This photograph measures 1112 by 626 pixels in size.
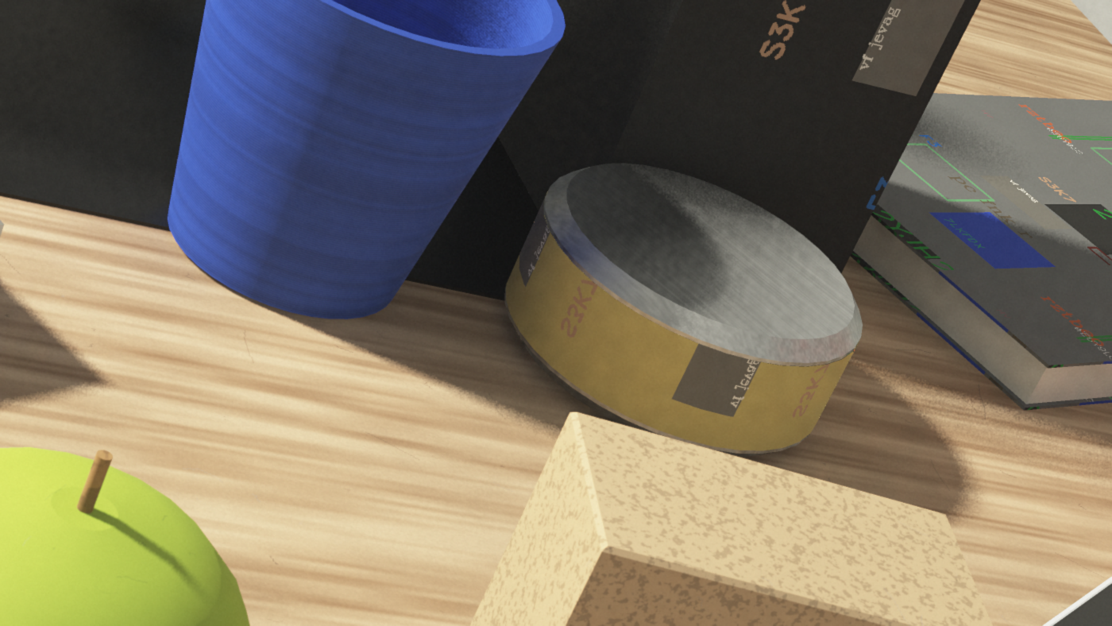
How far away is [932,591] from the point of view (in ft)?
1.369

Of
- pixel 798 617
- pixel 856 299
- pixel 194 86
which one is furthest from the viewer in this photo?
pixel 856 299

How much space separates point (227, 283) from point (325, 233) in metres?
0.029

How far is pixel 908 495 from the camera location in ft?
2.140

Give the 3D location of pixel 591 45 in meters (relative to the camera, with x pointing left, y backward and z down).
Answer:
(-0.009, -0.693, -0.071)

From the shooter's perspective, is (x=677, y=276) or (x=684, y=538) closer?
(x=684, y=538)

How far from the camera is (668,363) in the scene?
0.610m

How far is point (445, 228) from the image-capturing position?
0.676 metres

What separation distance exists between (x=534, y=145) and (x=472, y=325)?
3.55 inches

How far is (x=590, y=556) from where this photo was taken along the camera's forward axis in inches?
15.53

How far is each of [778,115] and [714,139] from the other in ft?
0.059

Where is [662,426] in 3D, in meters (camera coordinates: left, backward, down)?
(-0.025, -0.617, 0.027)

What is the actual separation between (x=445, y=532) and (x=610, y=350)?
78 millimetres

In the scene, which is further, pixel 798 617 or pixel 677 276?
pixel 677 276

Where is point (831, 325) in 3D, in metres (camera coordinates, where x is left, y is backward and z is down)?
(-0.066, -0.631, 0.003)

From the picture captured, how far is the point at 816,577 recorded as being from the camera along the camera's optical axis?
1.334ft

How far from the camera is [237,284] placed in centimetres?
60.5

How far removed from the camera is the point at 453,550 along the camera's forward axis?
0.551m

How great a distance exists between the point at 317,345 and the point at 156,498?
19.5 cm

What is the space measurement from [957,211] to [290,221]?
26.5cm

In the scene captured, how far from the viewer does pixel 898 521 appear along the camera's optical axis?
0.433m

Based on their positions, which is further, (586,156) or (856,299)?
(856,299)

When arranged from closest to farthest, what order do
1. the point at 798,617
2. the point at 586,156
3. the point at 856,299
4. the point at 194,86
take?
the point at 798,617 < the point at 194,86 < the point at 586,156 < the point at 856,299
